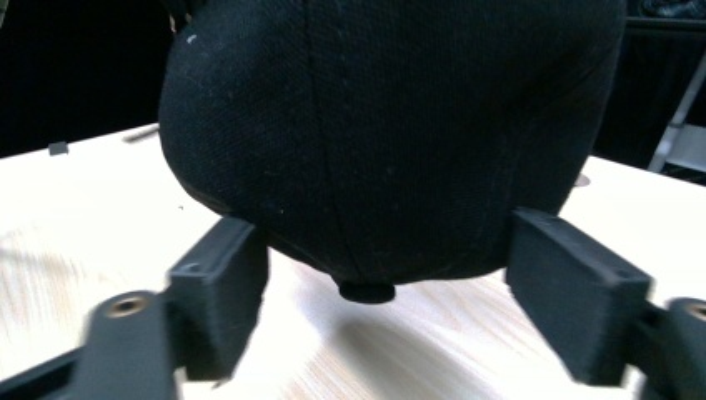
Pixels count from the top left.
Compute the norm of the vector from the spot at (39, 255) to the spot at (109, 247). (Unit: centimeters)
6
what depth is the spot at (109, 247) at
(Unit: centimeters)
33
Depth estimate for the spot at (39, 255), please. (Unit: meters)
0.32
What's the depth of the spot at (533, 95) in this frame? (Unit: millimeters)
88
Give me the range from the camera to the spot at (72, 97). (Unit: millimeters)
1001
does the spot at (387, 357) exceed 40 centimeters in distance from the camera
No.
